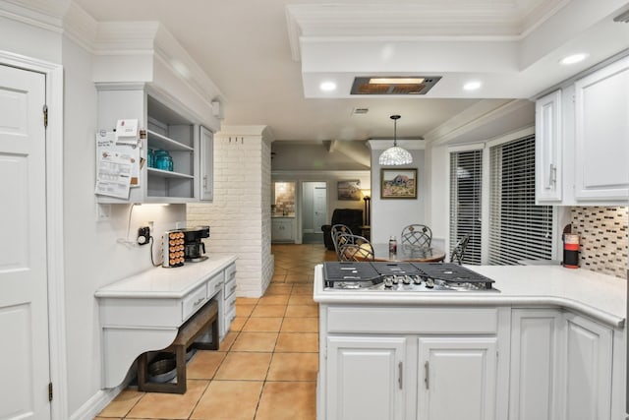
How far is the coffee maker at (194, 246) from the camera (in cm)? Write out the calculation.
Edges: (196, 226), (196, 260)
Actual span ≈ 30.8 cm
Apparent span = 260 − 226 = 34 px
Focal length ≈ 320 px
Distance = focal length × actual span ÷ apparent span = 320 × 30.8 ÷ 34 = 289.9 cm
